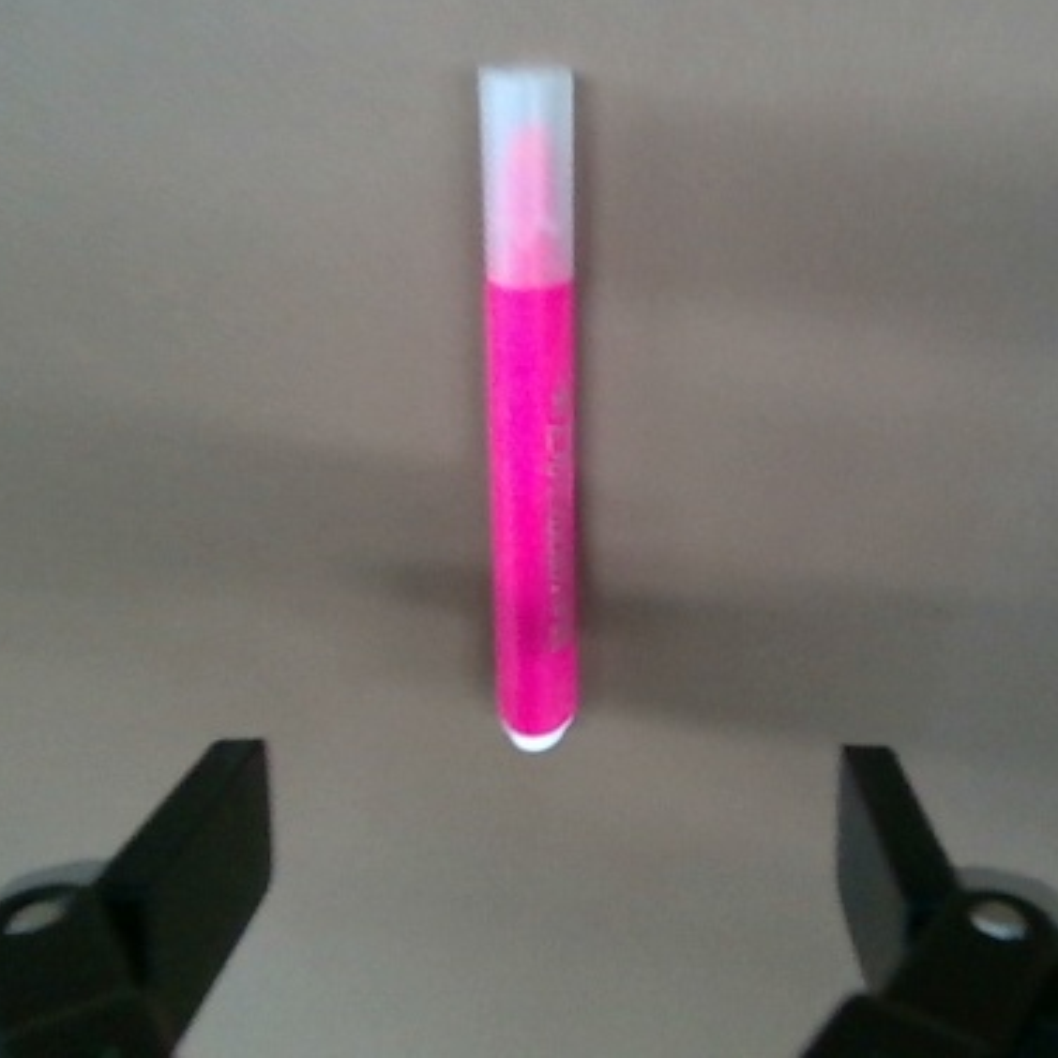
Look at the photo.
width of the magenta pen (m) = 0.015
